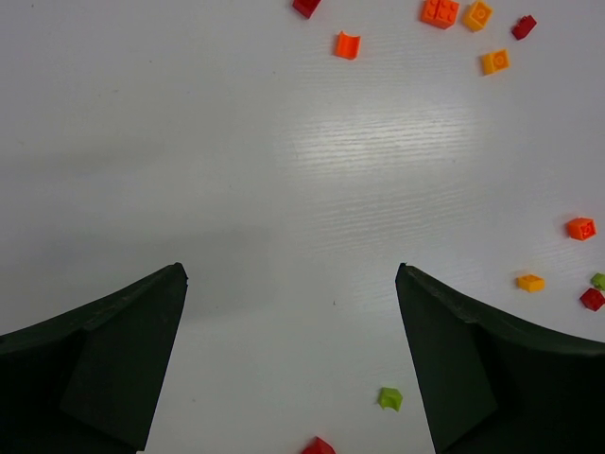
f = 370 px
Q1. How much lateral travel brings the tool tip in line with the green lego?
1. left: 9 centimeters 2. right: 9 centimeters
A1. 2. right: 9 centimeters

